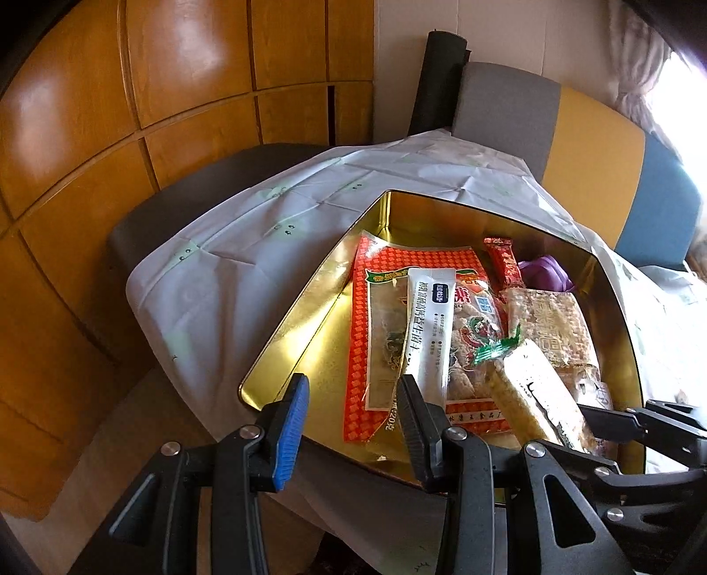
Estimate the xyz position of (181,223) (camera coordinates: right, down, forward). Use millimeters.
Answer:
(-276, -139, 363)

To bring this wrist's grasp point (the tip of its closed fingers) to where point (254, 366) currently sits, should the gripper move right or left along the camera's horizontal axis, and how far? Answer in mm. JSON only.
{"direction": "left", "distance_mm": 54}

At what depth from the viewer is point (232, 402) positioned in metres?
0.181

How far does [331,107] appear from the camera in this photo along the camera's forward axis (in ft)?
2.968

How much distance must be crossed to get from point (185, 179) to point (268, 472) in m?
0.696

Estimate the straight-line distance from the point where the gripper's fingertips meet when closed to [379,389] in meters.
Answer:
0.055

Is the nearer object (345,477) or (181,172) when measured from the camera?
(345,477)

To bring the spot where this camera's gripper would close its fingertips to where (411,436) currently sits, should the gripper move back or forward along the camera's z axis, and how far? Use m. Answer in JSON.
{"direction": "back", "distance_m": 0.046}

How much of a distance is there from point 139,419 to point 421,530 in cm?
101.6

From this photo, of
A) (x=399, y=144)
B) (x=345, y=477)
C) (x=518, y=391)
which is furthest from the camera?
(x=399, y=144)

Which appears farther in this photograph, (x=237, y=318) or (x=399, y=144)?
(x=399, y=144)

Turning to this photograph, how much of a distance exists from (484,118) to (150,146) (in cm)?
104.6

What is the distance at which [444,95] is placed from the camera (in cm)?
77.9

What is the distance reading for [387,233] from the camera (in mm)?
317

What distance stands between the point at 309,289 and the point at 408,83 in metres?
1.353

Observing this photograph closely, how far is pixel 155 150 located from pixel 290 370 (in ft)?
2.215

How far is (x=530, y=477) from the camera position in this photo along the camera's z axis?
2.02 inches

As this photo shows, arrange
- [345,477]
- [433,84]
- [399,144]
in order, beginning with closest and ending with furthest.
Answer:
1. [345,477]
2. [399,144]
3. [433,84]

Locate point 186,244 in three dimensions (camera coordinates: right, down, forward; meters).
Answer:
(-0.225, -0.087, 0.314)

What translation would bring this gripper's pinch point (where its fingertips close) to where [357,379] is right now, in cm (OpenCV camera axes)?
(0.4, 1.4, 5.5)

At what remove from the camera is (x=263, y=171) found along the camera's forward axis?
492 mm

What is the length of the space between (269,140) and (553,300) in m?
0.919

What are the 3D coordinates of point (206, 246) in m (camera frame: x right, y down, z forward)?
(-0.188, -0.080, 0.308)

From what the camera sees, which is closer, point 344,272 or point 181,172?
point 344,272

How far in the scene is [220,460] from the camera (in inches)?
2.41

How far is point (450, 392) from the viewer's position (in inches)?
6.51

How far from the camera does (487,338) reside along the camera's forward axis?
0.188 meters
